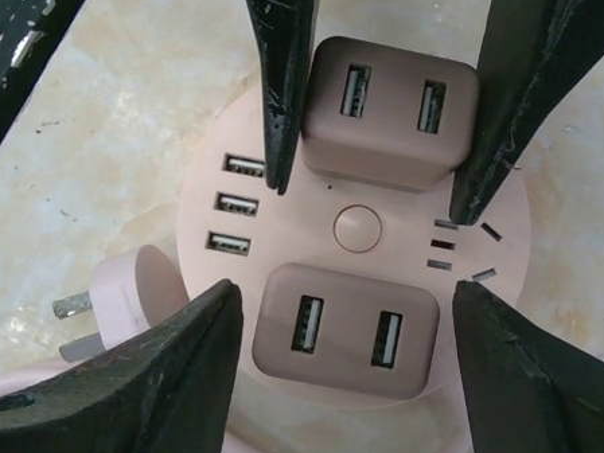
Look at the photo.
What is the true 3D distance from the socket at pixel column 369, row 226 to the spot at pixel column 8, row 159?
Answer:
~5.0in.
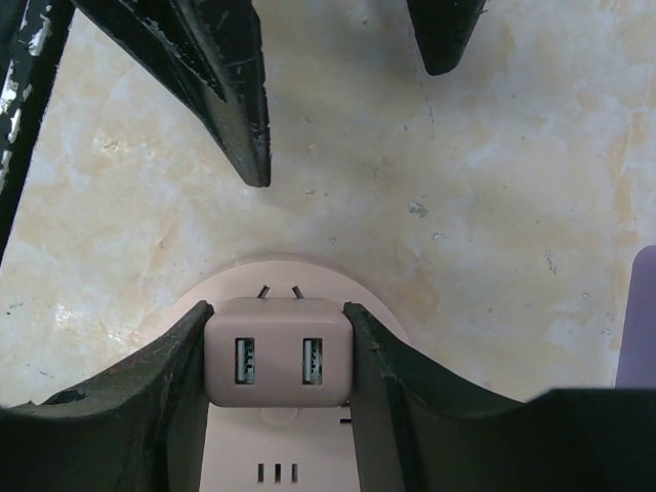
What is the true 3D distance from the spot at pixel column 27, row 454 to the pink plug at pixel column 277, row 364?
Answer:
~3.0in.
